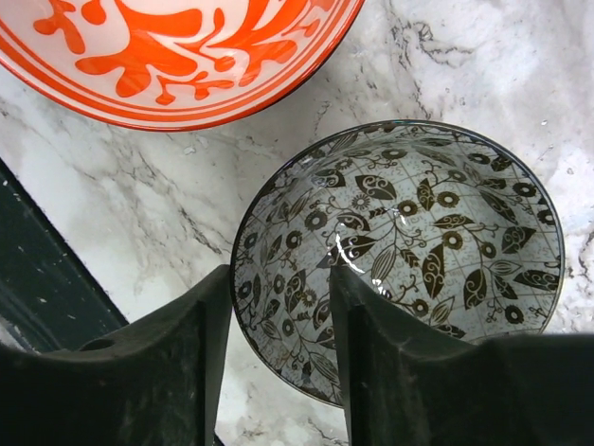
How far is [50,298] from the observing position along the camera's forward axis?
0.209 meters

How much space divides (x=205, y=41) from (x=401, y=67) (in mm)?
83

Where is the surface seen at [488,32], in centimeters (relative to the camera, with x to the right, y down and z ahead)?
(8.0, -7.9, 15.4)

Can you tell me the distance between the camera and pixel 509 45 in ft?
0.509

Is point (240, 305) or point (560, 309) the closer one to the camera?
point (240, 305)

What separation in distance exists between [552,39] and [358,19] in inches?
3.21

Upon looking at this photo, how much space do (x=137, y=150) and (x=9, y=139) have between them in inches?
2.49

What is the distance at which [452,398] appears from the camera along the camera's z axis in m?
0.041

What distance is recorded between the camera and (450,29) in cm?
15.4

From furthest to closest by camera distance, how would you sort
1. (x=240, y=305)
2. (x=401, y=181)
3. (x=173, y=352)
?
(x=401, y=181) > (x=240, y=305) > (x=173, y=352)

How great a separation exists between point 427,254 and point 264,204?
0.089 metres

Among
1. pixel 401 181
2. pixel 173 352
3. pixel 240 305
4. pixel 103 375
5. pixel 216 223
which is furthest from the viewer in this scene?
pixel 216 223

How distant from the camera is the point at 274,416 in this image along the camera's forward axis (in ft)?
0.756

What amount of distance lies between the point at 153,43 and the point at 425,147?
0.100 meters

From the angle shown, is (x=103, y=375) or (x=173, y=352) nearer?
(x=103, y=375)

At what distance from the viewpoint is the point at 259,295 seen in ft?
0.488

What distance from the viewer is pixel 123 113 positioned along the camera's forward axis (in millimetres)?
102

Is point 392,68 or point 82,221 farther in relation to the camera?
point 82,221

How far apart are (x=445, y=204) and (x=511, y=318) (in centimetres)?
5.2

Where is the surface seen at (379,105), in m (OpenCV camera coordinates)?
(0.037, -0.052, 0.166)

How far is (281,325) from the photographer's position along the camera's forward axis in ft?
0.518

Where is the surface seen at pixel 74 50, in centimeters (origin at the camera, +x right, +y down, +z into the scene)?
(-6.6, -5.1, 11.0)

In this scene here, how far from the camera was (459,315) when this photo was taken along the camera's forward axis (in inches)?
6.48
